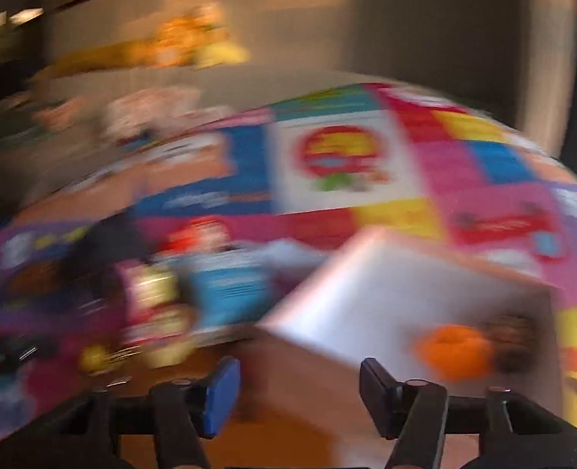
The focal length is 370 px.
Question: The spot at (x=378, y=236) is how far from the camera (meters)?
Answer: 0.370 m

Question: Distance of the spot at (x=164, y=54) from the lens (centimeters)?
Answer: 151.6 cm

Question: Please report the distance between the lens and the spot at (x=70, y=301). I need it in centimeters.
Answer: 32.8 cm

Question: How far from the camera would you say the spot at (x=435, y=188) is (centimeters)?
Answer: 48.8 cm

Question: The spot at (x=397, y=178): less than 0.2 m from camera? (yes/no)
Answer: no

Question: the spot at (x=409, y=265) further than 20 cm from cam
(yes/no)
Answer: yes

